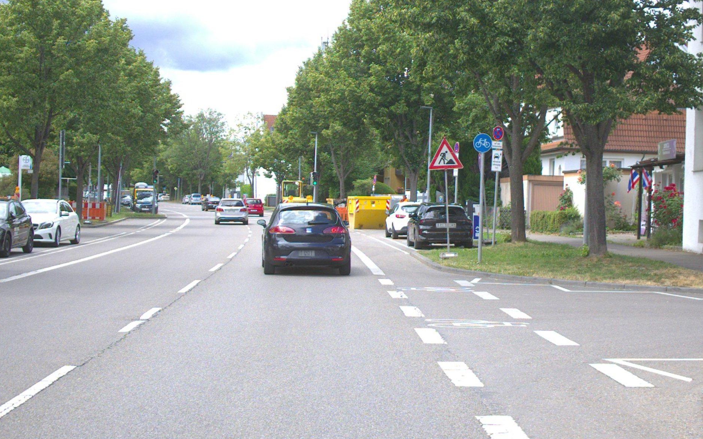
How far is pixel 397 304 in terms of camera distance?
18.6m

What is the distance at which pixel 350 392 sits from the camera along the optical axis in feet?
33.2

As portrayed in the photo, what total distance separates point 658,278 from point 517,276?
268cm

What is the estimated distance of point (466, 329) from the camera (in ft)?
50.0

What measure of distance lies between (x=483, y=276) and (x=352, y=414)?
1669 cm

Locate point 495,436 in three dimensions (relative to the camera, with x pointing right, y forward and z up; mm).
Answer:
(935, 8317, -1402)

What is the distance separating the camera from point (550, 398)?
997 cm

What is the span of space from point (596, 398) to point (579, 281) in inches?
561

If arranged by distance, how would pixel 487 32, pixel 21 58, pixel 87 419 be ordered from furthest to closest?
pixel 21 58, pixel 487 32, pixel 87 419

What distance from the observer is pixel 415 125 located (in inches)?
2573

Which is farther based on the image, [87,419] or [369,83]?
[369,83]

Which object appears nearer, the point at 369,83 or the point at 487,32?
the point at 487,32

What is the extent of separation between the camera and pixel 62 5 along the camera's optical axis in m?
48.5

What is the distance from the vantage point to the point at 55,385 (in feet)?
33.7

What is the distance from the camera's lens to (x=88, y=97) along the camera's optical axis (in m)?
50.0

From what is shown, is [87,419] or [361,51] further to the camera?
[361,51]

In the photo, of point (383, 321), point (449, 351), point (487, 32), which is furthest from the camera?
point (487, 32)

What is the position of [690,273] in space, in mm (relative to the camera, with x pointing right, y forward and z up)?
(6637, 25035, -1057)

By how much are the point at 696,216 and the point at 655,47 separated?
9011mm

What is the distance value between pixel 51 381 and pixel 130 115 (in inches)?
1614

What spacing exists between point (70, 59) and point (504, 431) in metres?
41.5

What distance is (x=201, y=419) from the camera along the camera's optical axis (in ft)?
29.1

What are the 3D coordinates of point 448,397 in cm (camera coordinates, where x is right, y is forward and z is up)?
(75, 993, -137)
